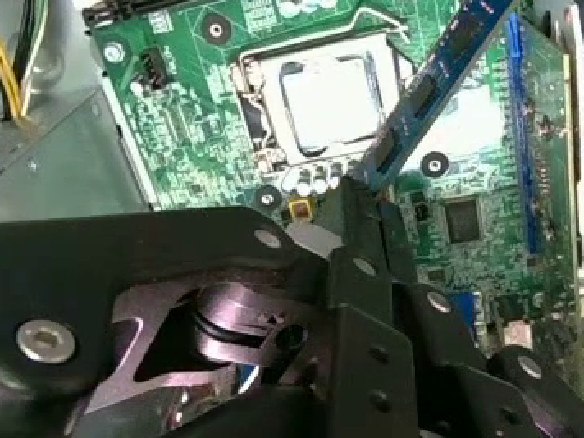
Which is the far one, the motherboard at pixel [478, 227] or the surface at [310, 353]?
The motherboard at pixel [478, 227] is the more distant one.

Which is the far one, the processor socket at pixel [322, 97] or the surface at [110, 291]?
The processor socket at pixel [322, 97] is the more distant one.

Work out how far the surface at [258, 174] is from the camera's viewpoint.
I'd say 289 millimeters.

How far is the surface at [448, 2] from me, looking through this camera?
I'd estimate 250 millimeters.

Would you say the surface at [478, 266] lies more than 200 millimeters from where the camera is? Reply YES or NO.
YES

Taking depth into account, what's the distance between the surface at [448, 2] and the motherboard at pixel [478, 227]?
Best guess: 98 millimeters.

